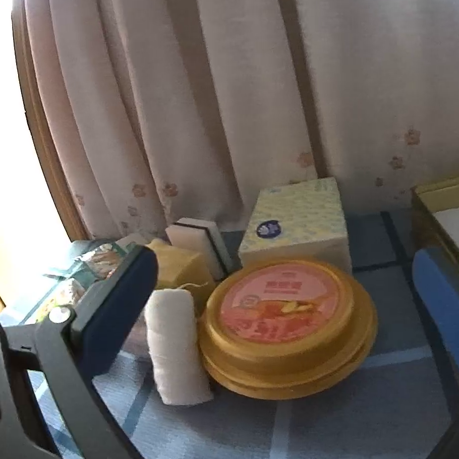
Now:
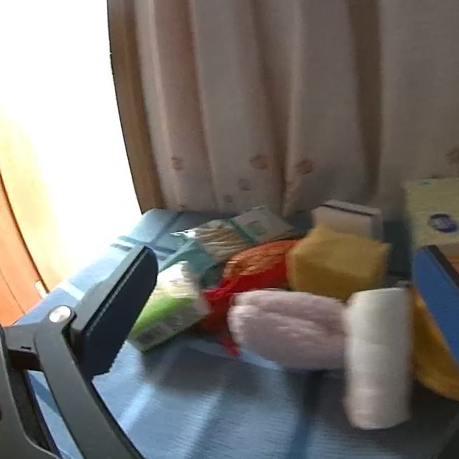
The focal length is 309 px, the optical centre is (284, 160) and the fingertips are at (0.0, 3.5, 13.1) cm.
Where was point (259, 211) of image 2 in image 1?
[138, 233]
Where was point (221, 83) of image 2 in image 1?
[96, 129]
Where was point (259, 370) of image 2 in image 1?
[122, 359]
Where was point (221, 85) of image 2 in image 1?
[96, 130]
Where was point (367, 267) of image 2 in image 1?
[175, 273]
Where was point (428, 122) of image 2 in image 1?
[269, 133]
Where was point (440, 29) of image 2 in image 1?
[261, 43]
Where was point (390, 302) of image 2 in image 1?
[164, 299]
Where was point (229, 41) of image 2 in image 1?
[93, 92]
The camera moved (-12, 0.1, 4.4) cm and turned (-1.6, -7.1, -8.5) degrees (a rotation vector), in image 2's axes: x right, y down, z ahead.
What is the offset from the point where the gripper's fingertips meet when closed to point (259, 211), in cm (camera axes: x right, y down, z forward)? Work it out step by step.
Match in image 1: (138, 233)
Lens distortion: too large to triangulate
Depth by eye ≈ 31.7 cm
Right of the camera ≈ -2.7 cm
Down from the camera ≈ 5.3 cm
Offset = (right, down, depth) - fingertips = (-2.7, 5.3, 31.7) - (0.0, 3.5, 13.1) = (-2.7, 1.8, 18.6) cm
Between the fingers? no
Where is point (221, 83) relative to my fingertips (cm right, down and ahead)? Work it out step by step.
Match in image 1: (96, 129)
Lens distortion: too large to triangulate
Depth by eye ≈ 31.1 cm
Right of the camera ≈ -6.6 cm
Down from the camera ≈ -8.0 cm
Offset = (right, down, depth) - fingertips = (-6.6, -8.0, 31.1) - (0.0, 3.5, 13.1) = (-6.6, -11.5, 18.0) cm
Between the fingers? no
